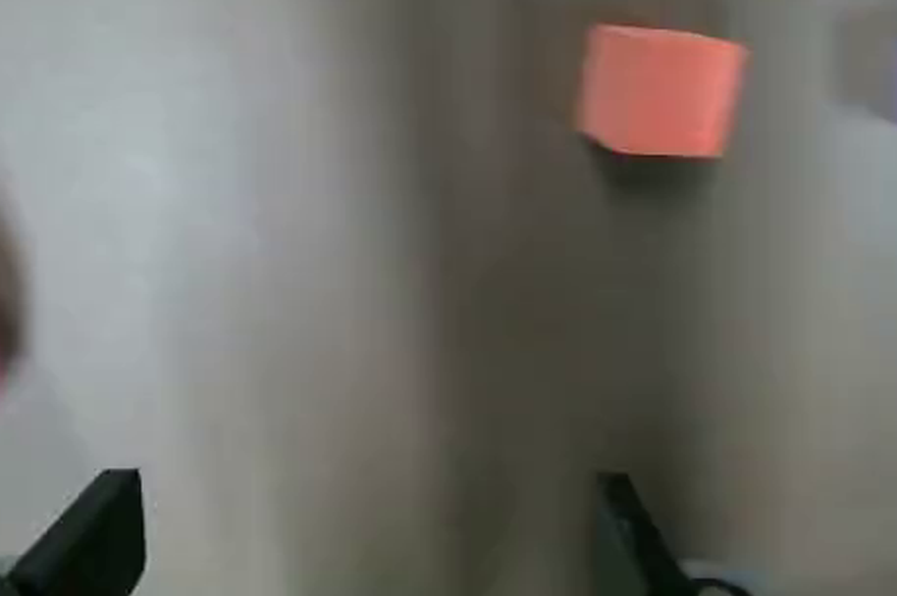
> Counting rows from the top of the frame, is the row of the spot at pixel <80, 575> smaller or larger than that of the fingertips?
larger
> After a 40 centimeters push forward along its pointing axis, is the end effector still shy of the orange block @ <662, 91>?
nope
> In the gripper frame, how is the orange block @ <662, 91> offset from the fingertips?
right 13.9 centimeters, up 9.6 centimeters, forward 27.0 centimeters
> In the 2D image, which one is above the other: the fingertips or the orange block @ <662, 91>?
the orange block @ <662, 91>
